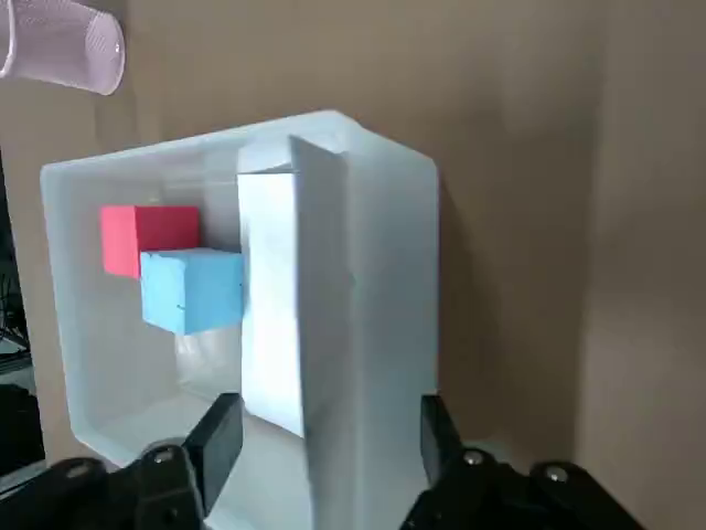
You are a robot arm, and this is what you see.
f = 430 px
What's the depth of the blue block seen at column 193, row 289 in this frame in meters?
0.333m
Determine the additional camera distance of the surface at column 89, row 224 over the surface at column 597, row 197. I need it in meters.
0.168m
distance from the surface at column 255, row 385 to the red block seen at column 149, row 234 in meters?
0.160m
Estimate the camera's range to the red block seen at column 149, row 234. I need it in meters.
0.363m
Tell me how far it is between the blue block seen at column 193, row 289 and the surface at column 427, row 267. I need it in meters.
0.187m
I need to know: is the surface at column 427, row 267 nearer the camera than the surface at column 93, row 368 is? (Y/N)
Y
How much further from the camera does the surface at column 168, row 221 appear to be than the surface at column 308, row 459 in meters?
0.207m
